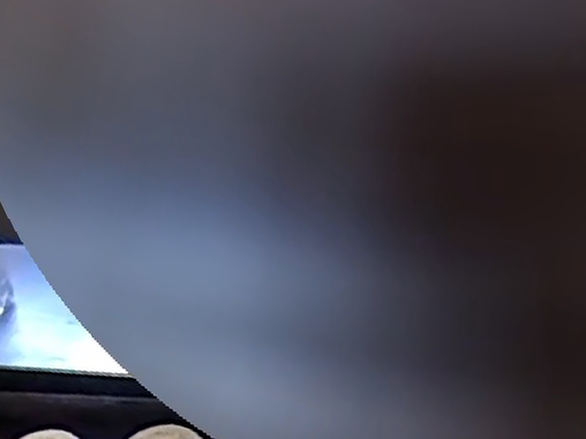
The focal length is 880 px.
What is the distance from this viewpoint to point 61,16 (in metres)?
1.549

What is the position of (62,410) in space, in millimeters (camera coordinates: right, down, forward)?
(-189, 157, 727)

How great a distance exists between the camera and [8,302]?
82.6 centimetres

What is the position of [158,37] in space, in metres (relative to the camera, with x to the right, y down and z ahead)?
(-0.225, -0.304, 1.469)

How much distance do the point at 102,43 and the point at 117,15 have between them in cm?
13.0

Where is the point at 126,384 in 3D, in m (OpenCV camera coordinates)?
(-0.140, 0.138, 0.740)

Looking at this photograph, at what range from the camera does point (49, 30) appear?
1571 millimetres

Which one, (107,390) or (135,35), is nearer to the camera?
(107,390)

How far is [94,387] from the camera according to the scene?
2.391 feet

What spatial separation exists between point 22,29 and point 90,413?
1.048 metres

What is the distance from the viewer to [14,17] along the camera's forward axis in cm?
156.5

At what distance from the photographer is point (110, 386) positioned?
0.732 m

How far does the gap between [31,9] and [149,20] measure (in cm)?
23.8

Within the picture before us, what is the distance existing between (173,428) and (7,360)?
0.174 m

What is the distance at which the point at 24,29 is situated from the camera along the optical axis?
1582 millimetres

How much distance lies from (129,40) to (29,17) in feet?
0.615

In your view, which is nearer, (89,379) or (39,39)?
(89,379)

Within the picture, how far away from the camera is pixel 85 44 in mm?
1597

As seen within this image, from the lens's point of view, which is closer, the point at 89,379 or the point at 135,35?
the point at 89,379

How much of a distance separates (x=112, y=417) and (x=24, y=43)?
1063mm

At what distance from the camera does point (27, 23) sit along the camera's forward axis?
5.176 feet
